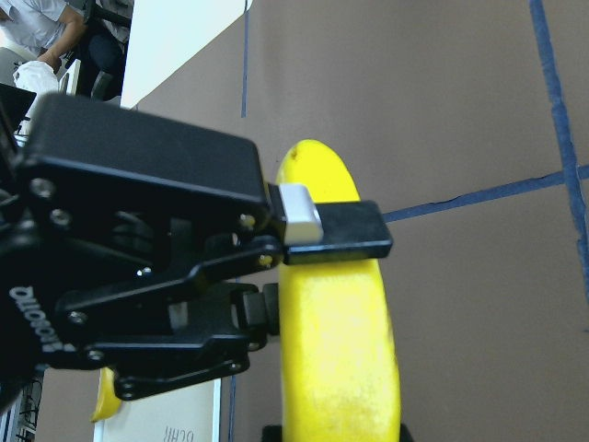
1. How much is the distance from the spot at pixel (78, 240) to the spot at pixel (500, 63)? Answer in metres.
0.367 m
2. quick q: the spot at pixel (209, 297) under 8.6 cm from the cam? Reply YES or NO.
NO
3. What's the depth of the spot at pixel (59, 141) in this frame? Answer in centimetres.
10.8 cm
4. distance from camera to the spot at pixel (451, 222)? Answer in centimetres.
36.9 cm
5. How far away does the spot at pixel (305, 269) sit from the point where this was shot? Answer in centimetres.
13.9 cm
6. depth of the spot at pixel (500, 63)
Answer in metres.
0.365 m
